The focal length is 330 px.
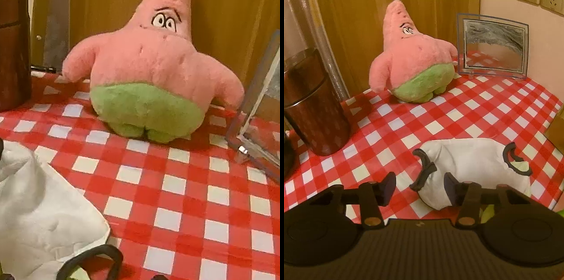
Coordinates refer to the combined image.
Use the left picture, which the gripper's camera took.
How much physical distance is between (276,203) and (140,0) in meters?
0.349

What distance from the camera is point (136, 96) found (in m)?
0.404

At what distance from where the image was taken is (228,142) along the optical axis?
1.520 feet

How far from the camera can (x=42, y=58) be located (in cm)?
103.1

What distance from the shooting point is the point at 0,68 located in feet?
1.475

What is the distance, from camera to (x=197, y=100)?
418 millimetres

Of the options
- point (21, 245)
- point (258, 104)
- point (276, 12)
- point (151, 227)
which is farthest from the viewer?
point (276, 12)

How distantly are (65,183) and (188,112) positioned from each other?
0.178 m

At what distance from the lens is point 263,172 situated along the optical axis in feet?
1.423

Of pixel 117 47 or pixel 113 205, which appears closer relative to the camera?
pixel 113 205

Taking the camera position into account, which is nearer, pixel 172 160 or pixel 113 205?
pixel 113 205

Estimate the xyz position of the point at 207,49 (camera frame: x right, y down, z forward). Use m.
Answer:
(0.110, -0.146, 0.516)

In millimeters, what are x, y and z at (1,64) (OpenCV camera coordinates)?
(-194, -116, 446)

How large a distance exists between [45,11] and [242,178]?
812mm

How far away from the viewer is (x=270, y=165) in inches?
16.64

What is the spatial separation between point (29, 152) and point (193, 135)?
0.239 metres

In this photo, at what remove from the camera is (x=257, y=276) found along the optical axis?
0.299 m
